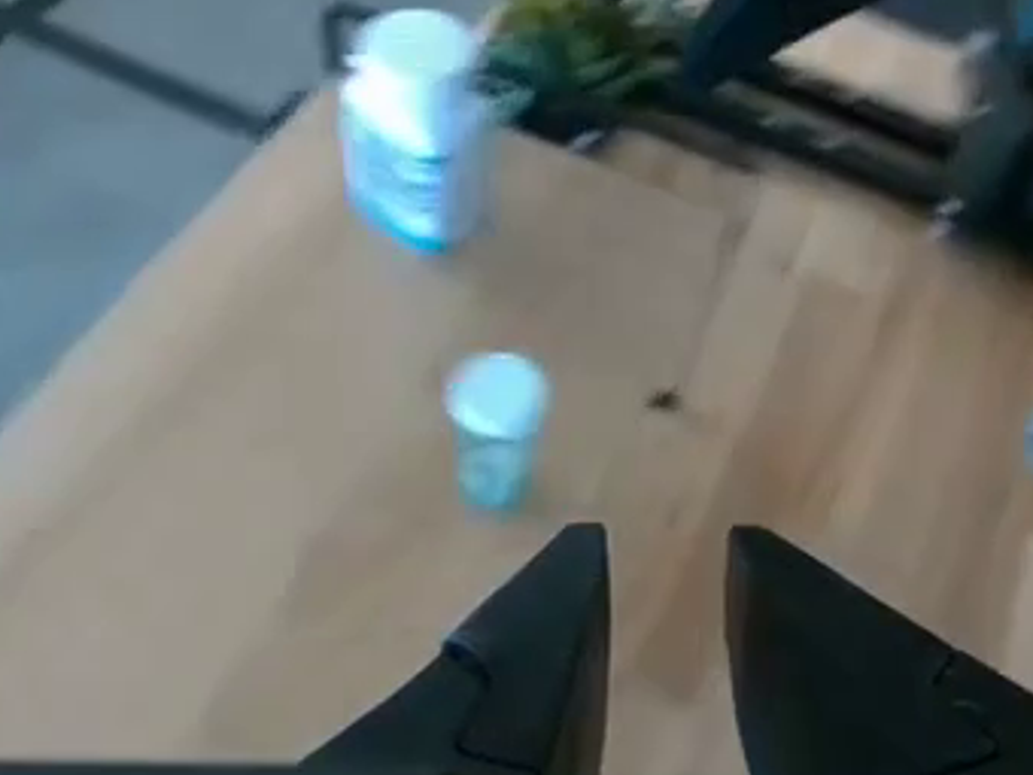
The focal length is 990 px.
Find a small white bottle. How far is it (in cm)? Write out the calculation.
Position in the image: (414, 104)
Edge pixels: (416, 10), (416, 247)
Size in the image = 247 - 10 = 237 px
Actual size: about 8.8 cm
Depth = focal length * actual size / size in the image = 990 * 8.8 / 237 = 36.8 cm
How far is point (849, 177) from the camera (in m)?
0.651
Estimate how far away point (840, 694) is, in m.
0.071
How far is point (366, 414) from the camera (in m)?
0.350
